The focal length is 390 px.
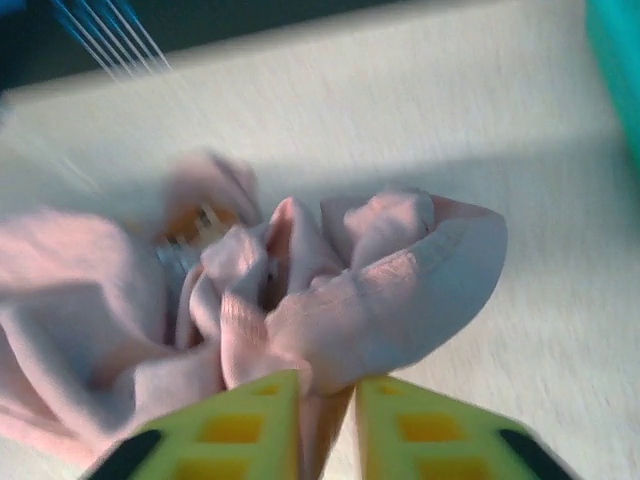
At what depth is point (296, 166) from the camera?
16.33 inches

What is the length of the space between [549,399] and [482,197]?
16.3 centimetres

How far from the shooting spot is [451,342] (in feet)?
0.96

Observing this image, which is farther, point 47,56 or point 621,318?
point 47,56

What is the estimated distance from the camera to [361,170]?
15.21 inches

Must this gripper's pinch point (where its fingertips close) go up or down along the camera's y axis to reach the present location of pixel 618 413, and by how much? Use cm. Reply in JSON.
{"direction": "down", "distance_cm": 7.2}

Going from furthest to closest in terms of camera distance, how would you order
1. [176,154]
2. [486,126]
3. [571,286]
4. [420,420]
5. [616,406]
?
[176,154] > [486,126] > [571,286] > [616,406] > [420,420]

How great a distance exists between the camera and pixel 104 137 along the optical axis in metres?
0.55

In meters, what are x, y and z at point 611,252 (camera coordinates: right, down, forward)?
(0.213, 0.006, 0.284)

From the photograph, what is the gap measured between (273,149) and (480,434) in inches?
16.00

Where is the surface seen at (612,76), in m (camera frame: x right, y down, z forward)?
(0.238, -0.137, 0.316)

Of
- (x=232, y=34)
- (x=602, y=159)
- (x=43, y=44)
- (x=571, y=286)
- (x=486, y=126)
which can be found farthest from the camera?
(x=43, y=44)

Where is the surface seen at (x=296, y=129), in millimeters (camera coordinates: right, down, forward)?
(-28, -128, 438)

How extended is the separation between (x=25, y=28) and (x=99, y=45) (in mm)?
105

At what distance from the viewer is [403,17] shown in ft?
1.52

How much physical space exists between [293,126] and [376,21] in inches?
6.83

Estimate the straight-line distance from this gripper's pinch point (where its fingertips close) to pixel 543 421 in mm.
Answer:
231

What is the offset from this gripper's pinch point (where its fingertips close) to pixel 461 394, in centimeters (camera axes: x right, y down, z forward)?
(9.8, 7.2, 18.3)

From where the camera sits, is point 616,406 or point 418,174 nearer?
point 616,406

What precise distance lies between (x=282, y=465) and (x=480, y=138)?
36.1 cm

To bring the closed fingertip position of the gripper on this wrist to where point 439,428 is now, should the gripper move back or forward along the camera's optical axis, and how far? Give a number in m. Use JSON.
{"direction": "back", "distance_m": 0.022}

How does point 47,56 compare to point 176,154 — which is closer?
point 176,154

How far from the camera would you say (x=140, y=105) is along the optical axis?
0.56m

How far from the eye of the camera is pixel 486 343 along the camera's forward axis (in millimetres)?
284

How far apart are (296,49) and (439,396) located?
0.51 m

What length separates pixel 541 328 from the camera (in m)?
0.28

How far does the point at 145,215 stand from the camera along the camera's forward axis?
456 mm
